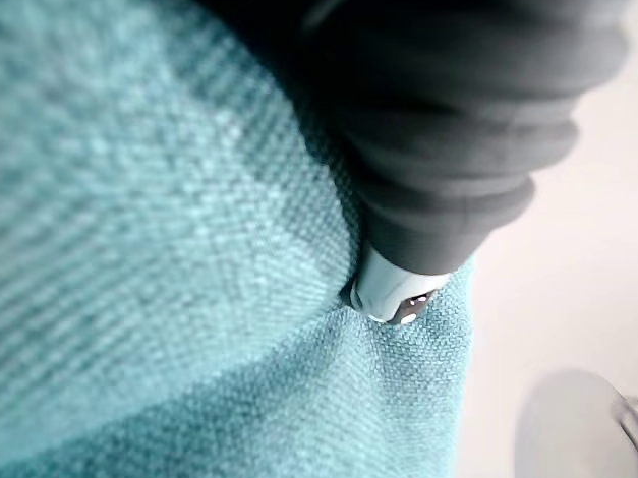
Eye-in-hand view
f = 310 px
What's the camera depth reading for the blue cushion @ (147, 250)? In cm, please.

5.5 cm

How far away does the spot at (338, 311) sit from the point where this was shot? In cm, please.

8.9 cm

Kindly provide the distance between the blue cushion @ (147, 250) and the spot at (481, 174). In cm, please.

6.5 cm

In this picture, how far from the camera is the spot at (36, 416)? In cm, please.

5.2 cm

Report the depth value at the spot at (466, 188). In cm, please.

6.3 cm

Can you measure the spot at (243, 434) to the spot at (338, 311)? In cm, please.

3.8 cm

Camera distance of the spot at (243, 434)? In cm, please.

7.2 cm

How far off is the spot at (250, 284) from whoever took this picture? In cm, please.

6.7 cm

